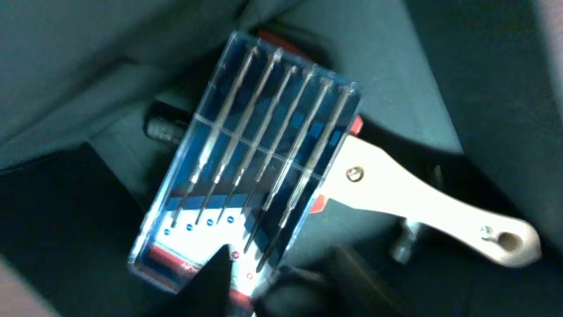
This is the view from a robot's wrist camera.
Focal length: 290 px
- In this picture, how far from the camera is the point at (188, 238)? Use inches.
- The depth is 5.7 in.
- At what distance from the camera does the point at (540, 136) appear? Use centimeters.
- The point at (540, 136) sits about 11.1 cm away.
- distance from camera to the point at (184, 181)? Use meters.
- The depth is 0.143 m.
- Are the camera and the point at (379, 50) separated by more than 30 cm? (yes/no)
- No
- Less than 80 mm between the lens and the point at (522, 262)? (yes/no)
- No
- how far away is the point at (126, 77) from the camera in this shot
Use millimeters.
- The depth is 102 mm.
